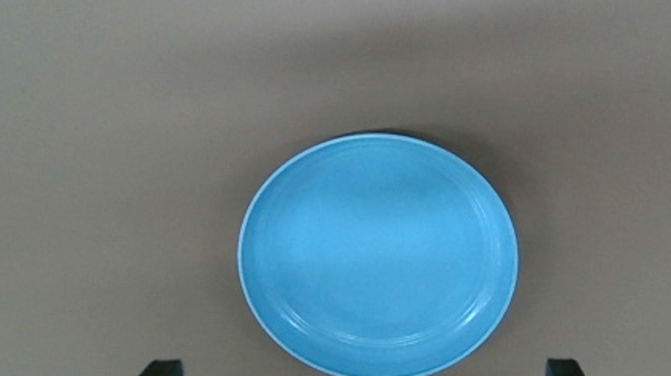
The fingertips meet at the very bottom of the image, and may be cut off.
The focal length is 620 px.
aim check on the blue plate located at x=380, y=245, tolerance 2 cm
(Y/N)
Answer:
N
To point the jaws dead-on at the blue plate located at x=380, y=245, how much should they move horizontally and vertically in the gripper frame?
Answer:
0.8 cm to the left, 4.1 cm down
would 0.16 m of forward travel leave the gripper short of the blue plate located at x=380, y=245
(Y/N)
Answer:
Y
